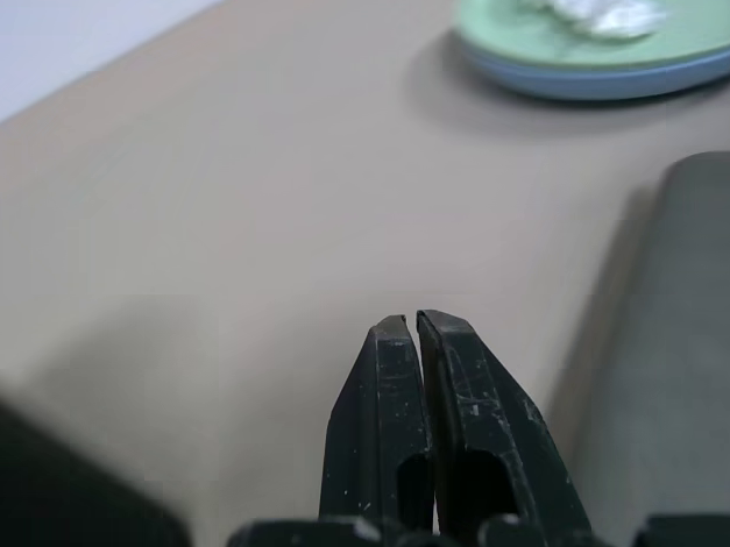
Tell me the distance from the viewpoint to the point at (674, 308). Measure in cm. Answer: Maybe 15.4 centimetres.
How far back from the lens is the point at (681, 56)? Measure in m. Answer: I'd estimate 0.212 metres.
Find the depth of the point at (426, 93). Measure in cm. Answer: 30.2 centimetres, roughly.
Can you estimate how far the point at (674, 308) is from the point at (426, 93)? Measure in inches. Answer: Best guess: 8.2 inches.
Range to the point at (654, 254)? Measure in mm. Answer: About 170 millimetres.
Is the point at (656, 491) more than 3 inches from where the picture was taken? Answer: Yes
